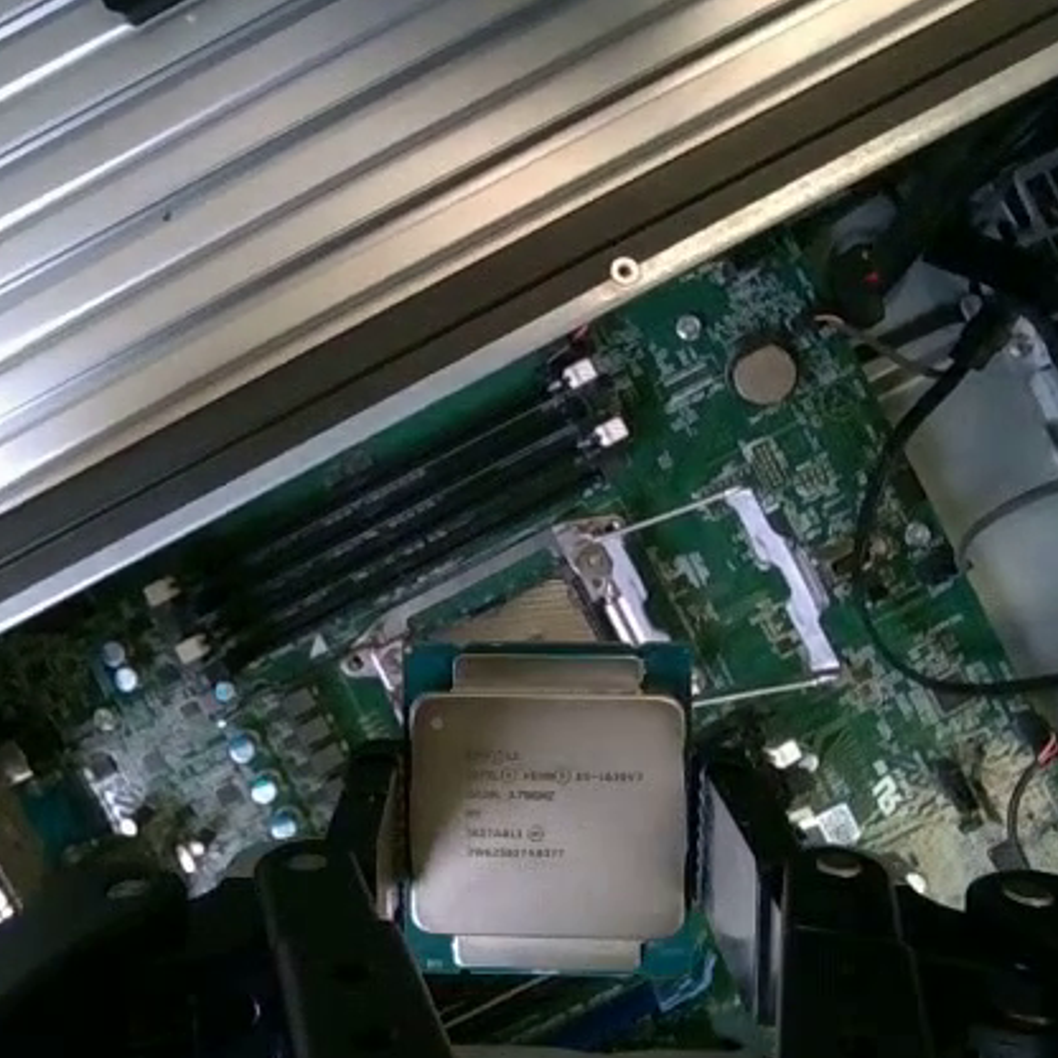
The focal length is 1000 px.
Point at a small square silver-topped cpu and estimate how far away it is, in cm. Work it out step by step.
Position in the image: (548, 782)
Endpoints: (549, 662), (549, 939)
Span in pixels = 939 - 662 = 277 px
Actual span ≈ 3.9 cm
Distance from the camera = focal length × actual span / span in pixels = 1000 × 3.9 / 277 = 14.1 cm
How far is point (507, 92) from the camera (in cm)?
34.7
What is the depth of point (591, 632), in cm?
32.3
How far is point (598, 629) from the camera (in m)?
0.322
